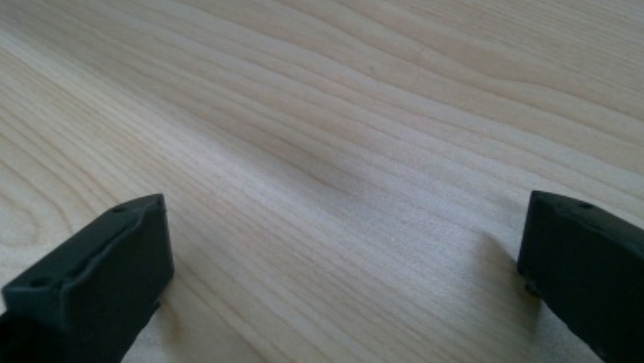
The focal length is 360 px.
Identify the one closer to the camera: pixel (439, 75) or pixel (379, 299). Tell me briefly. Answer: Comparing pixel (439, 75) with pixel (379, 299), the nearer to the camera is pixel (379, 299).
What's the range from the camera to pixel (430, 159)? Tell me briefly. Answer: Seen from the camera, pixel (430, 159) lies at a depth of 12.9cm.
Give me the depth of pixel (45, 4). Tell me briefly. Answer: The camera sees pixel (45, 4) at a depth of 16.3cm.
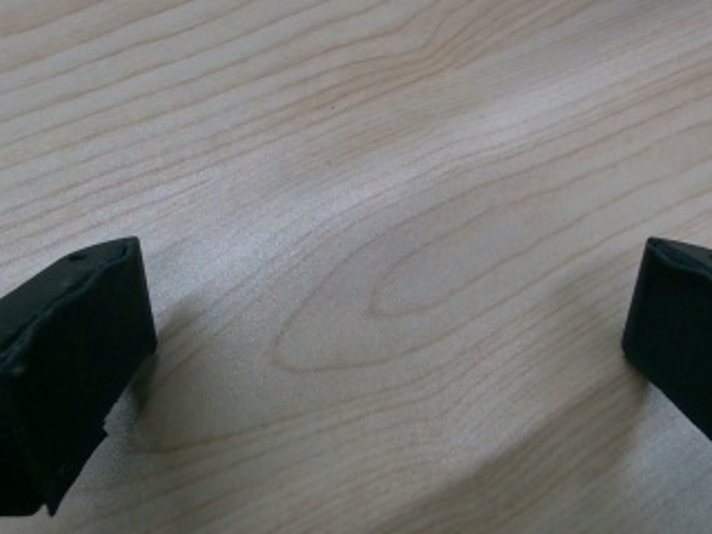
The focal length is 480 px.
What's the range from the camera to pixel (434, 170)? Tell me briefly. Answer: Seen from the camera, pixel (434, 170) lies at a depth of 13.3cm.
Give me the depth of pixel (428, 212). Tell me briefly. Answer: The camera sees pixel (428, 212) at a depth of 12.8cm.
